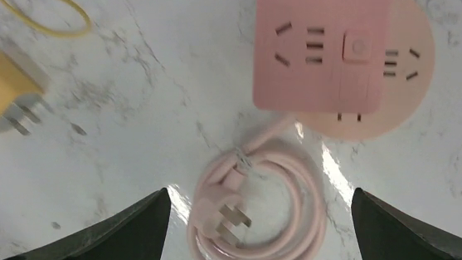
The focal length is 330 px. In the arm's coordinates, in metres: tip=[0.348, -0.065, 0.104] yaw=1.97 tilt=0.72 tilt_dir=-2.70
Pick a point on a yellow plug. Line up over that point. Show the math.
Yellow plug: pixel (21, 91)
Going straight down, the gripper lands at: (264, 162)
Error right in the picture ≈ -0.162 m
Error up in the picture ≈ 0.052 m
Picture right, in the arm's axes = (cos(yaw), sin(yaw)) = (cos(1.97), sin(1.97)) = (-0.389, 0.921)
Picture up, in the arm's axes = (-sin(yaw), cos(yaw)) = (-0.921, -0.389)
Move = error right × picture right + error up × picture up = -0.162 × (-0.389, 0.921) + 0.052 × (-0.921, -0.389) = (0.015, -0.169) m
Target = tip + move = (0.348, -0.065) + (0.015, -0.169) = (0.363, -0.234) m
Length of the move = √(0.015² + (-0.169)²) = 0.170 m
Lined up before moving (within 0.02 m)? 0.170 ≥ 0.02, so no
